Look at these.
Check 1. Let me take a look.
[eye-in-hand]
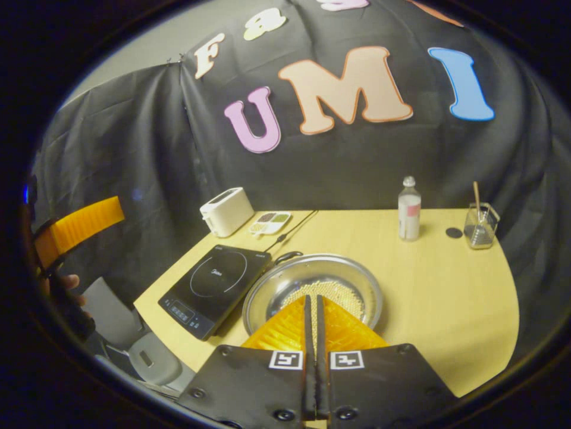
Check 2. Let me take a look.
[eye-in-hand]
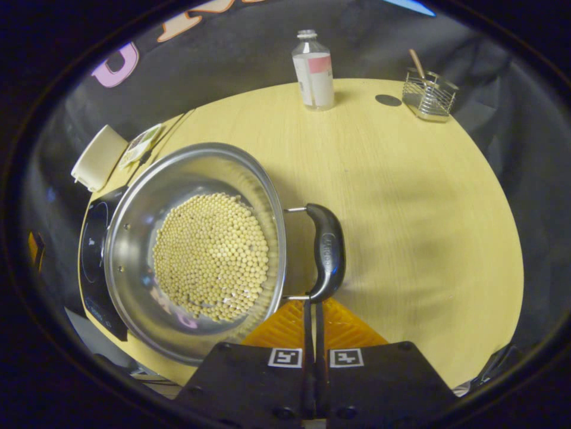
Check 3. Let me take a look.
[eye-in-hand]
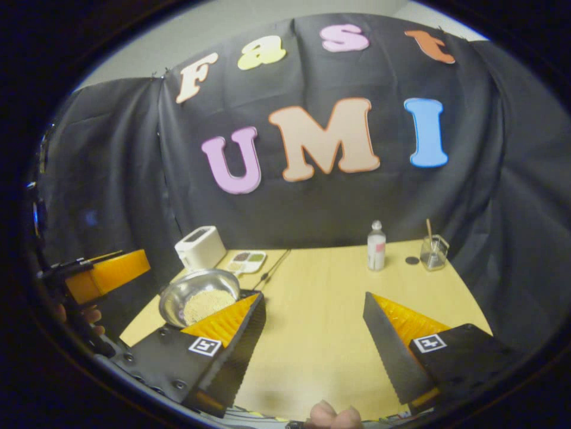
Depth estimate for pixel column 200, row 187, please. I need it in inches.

32 in

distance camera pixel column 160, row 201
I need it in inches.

30 in

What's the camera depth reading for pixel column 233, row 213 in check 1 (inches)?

31 in

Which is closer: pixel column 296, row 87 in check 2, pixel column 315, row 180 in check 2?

Pixel column 315, row 180 in check 2

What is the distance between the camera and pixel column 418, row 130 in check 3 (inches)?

20 in

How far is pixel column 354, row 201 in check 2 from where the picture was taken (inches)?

9 in

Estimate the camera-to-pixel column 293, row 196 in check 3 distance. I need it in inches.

30 in

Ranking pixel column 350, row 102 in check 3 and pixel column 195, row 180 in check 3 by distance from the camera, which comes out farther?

Pixel column 195, row 180 in check 3

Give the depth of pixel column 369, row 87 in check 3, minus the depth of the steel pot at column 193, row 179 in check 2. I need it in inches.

10 in

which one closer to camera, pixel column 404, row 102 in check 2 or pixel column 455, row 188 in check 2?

Pixel column 455, row 188 in check 2

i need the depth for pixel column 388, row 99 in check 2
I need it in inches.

12 in

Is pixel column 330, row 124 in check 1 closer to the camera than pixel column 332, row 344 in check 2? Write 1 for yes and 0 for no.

0

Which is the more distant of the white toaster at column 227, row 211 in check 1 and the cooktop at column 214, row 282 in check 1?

The white toaster

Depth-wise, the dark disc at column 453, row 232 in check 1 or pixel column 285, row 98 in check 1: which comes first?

The dark disc at column 453, row 232 in check 1

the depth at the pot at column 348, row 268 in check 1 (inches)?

14 in

